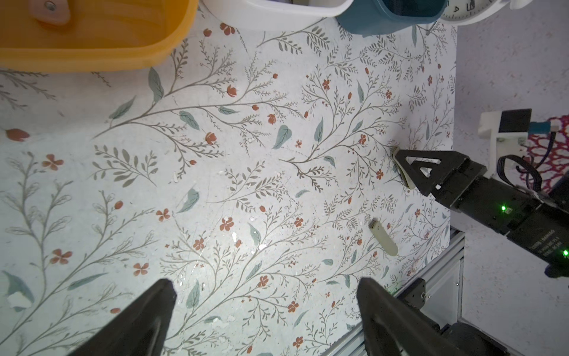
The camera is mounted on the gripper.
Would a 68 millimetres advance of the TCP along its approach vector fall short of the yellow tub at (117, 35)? Yes
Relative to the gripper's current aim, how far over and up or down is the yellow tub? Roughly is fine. Left 126 millimetres; up 112 millimetres
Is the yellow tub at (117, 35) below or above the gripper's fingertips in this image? Above
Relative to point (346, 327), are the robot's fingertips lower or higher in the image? Higher
